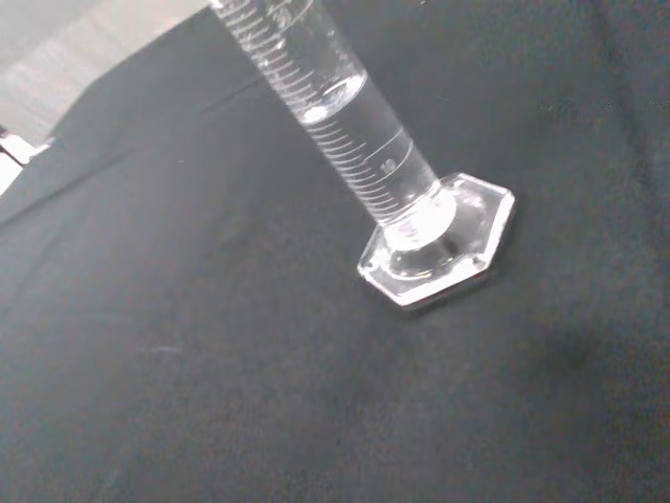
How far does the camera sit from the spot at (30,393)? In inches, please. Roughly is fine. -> 14 in
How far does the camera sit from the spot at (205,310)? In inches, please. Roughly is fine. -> 12 in
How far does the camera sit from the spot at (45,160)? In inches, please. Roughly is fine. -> 29 in
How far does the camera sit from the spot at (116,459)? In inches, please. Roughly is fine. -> 10 in
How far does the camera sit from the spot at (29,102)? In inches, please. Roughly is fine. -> 79 in
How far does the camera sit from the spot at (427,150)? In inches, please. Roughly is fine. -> 11 in
